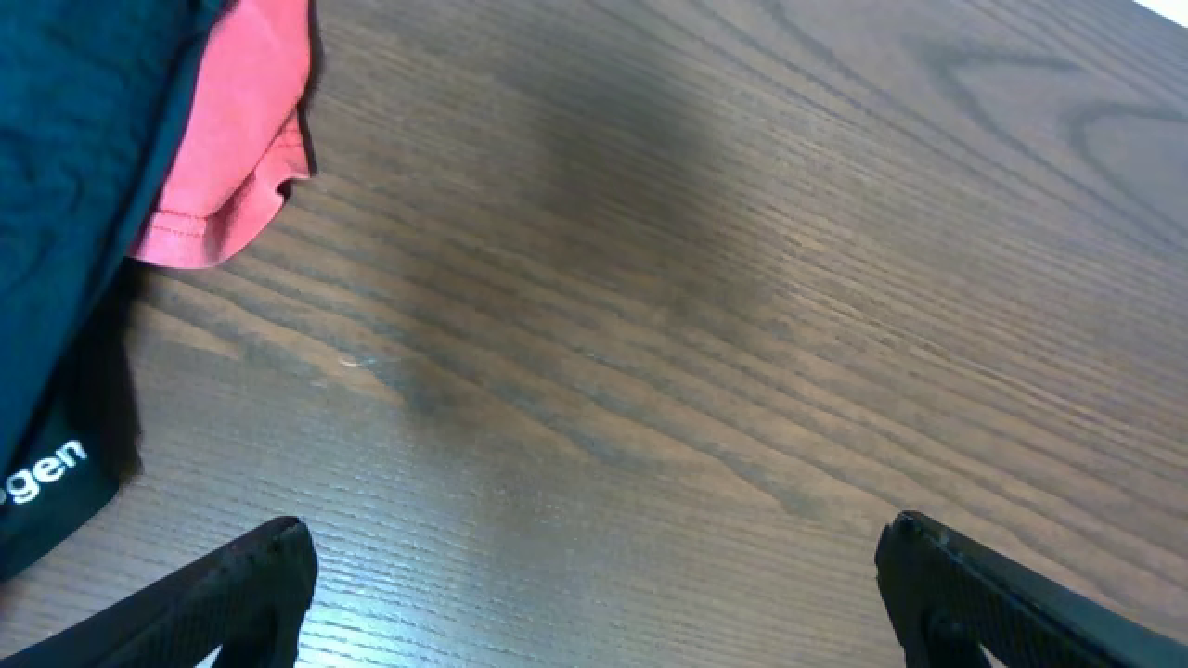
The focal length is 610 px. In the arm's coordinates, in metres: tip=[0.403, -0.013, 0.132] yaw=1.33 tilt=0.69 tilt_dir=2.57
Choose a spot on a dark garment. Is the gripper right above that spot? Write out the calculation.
Dark garment: pixel (97, 56)
Where the gripper would land: (499, 491)
Offset right in the picture ≈ -0.127 m
Offset up in the picture ≈ 0.127 m
Picture right, in the arm's axes = (cos(yaw), sin(yaw)) = (cos(1.33), sin(1.33)) = (0.238, 0.971)
Picture up, in the arm's axes = (-sin(yaw), cos(yaw)) = (-0.971, 0.238)
Move = offset right × picture right + offset up × picture up = -0.127 × (0.238, 0.971) + 0.127 × (-0.971, 0.238) = (-0.154, -0.093) m
Target = tip + move = (0.403, -0.013) + (-0.154, -0.093) = (0.249, -0.106) m
Length of the move = √((-0.154)² + (-0.093)²) = 0.180 m
Lined up (within 0.02 m)? 0.180 ≥ 0.02, so no
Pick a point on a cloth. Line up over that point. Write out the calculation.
Cloth: pixel (242, 154)
Where the gripper would land: (499, 491)
Offset right in the picture ≈ -0.095 m
Offset up in the picture ≈ 0.116 m
Picture right, in the arm's axes = (cos(yaw), sin(yaw)) = (cos(1.33), sin(1.33)) = (0.238, 0.971)
Picture up, in the arm's axes = (-sin(yaw), cos(yaw)) = (-0.971, 0.238)
Move = offset right × picture right + offset up × picture up = -0.095 × (0.238, 0.971) + 0.116 × (-0.971, 0.238) = (-0.135, -0.065) m
Target = tip + move = (0.403, -0.013) + (-0.135, -0.065) = (0.268, -0.078) m
Length of the move = √((-0.135)² + (-0.065)²) = 0.150 m
Lined up before moving (within 0.02 m)? 0.150 ≥ 0.02, so no
